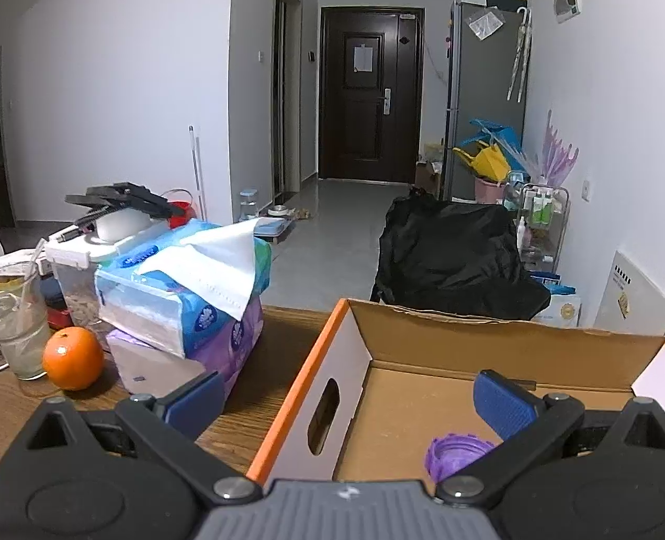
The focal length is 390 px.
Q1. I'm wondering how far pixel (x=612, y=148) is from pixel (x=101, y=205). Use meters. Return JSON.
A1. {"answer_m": 1.62}

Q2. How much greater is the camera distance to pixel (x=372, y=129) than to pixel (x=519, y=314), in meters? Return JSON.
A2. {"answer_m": 3.24}

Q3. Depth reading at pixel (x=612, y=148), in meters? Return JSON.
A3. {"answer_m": 1.18}

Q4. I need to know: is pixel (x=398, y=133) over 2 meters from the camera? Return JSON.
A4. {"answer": true}

